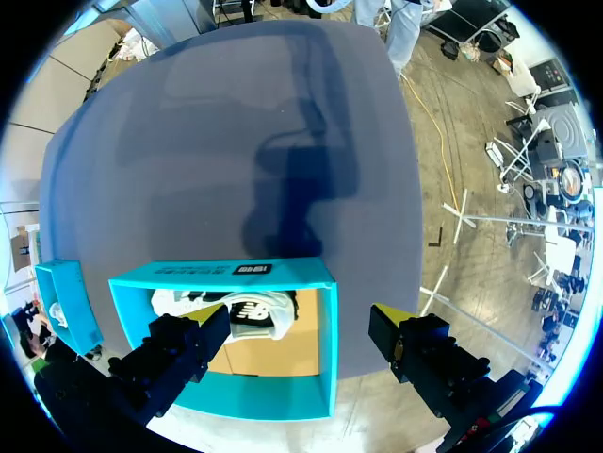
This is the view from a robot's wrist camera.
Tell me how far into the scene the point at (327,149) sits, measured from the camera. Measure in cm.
35.1 cm
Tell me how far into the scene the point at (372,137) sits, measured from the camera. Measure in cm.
35.2 cm
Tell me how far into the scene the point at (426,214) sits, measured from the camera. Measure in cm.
117.2 cm
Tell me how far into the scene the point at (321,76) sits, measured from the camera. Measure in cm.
33.6 cm
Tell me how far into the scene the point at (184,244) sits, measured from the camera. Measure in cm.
35.2 cm
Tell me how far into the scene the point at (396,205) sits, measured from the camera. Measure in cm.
36.5 cm
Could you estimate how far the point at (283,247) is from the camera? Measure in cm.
36.2 cm
